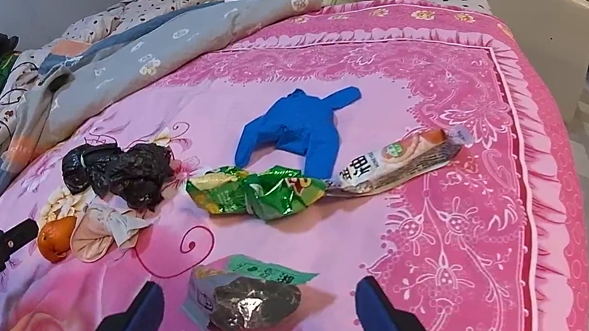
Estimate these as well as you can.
Can you estimate how long the torn foil packet near 238,291 is? No need to be exact.
Answer:
7 cm.
Which is nearer in depth, the blue glove near 298,123 or the torn foil packet near 238,291?
Answer:
The torn foil packet.
